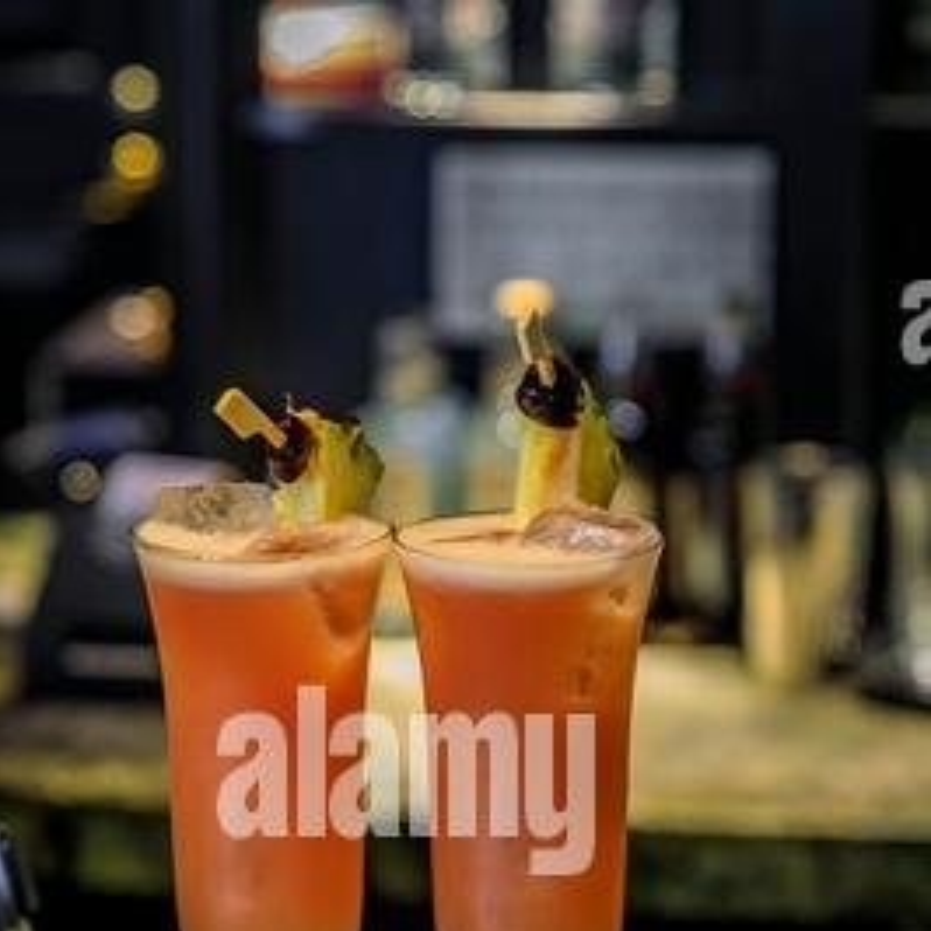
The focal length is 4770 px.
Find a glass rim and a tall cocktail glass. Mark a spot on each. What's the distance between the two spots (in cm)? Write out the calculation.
Glass rim: pixel (537, 565), depth ≈ 140.7 cm
Tall cocktail glass: pixel (533, 796), depth ≈ 142.1 cm
Gap in the image plane ≈ 6.8 cm
Depth gap = 142.1 - 140.7 = 1.4 cm
Distance = √(gap in the image plane² + depth gap²) = √(6.8² + 1.4²) = 6.9 cm
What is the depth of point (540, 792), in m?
1.421
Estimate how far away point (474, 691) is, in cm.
141.1
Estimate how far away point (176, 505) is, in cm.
143.4
